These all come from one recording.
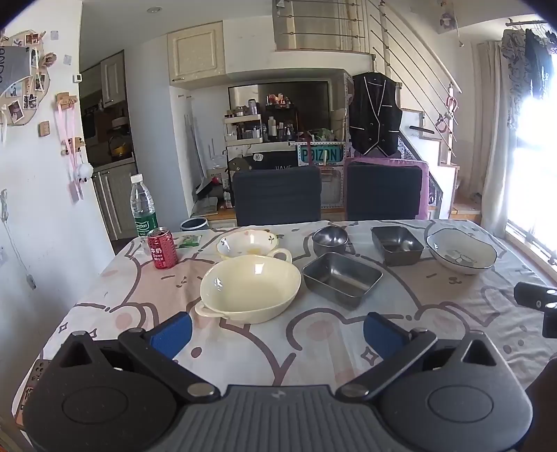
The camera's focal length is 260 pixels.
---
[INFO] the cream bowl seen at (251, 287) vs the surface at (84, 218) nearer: the cream bowl seen at (251, 287)
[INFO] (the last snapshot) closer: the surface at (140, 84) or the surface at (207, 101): the surface at (140, 84)
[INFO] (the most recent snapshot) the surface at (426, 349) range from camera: 0.07 meters
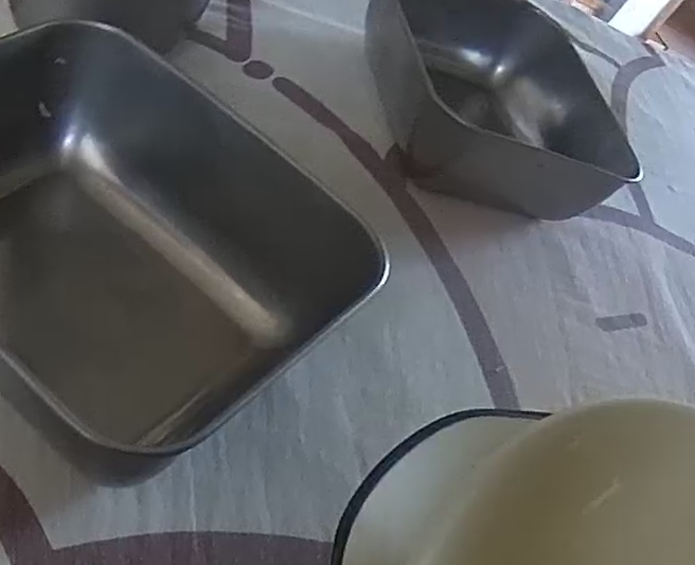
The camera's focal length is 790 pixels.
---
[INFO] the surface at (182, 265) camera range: 0.25 meters
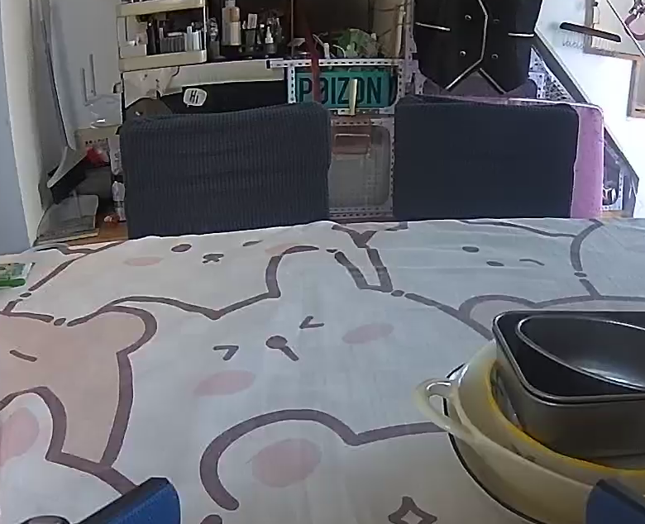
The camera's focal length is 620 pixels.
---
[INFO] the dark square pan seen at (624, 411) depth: 0.27 meters
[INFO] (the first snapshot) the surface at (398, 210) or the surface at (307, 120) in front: the surface at (398, 210)
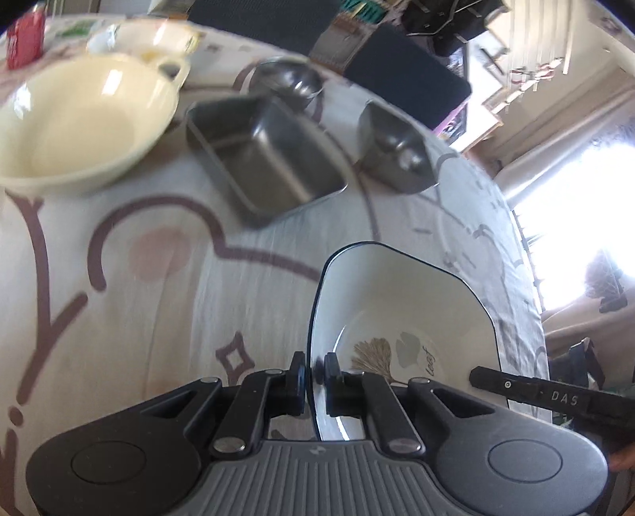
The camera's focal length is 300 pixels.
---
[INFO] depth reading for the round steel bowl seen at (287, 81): 0.33 meters
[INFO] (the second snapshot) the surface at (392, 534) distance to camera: 0.16 meters
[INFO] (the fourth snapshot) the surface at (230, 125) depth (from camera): 0.25 meters
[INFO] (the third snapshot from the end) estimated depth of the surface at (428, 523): 0.16 meters
